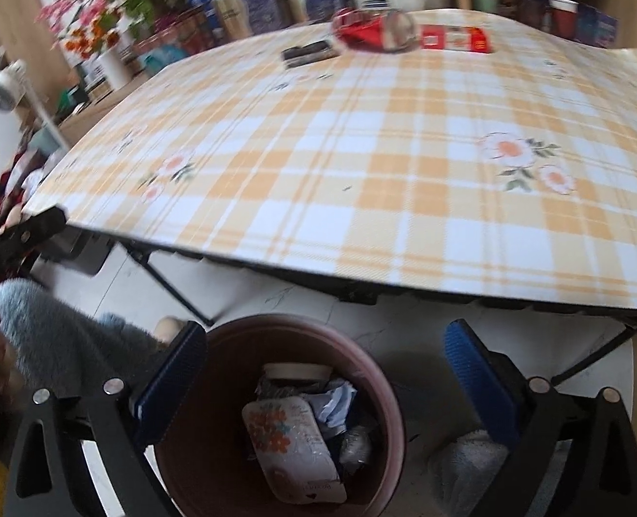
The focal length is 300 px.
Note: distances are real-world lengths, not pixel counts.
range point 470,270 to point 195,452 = 14.2 inches
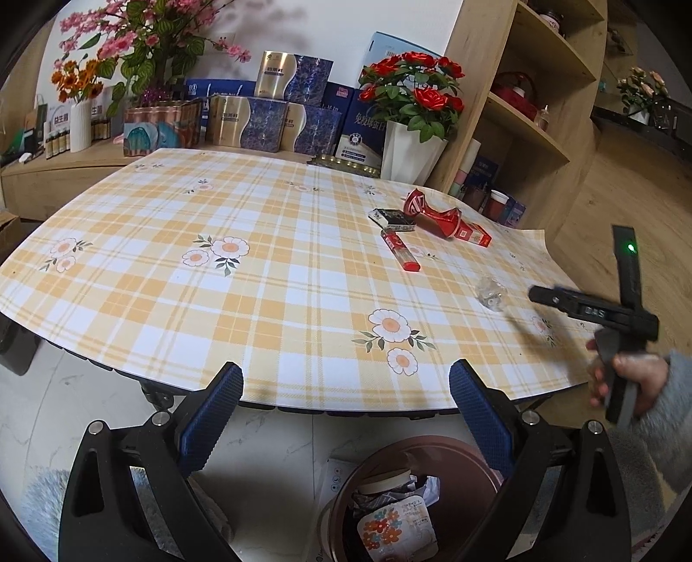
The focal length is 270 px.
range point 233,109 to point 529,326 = 34.9 inches
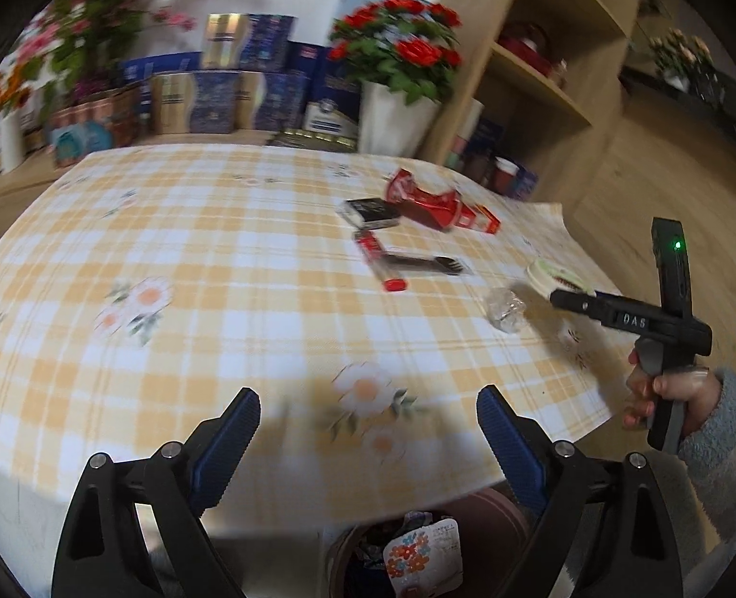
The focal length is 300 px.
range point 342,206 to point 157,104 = 25.1 inches
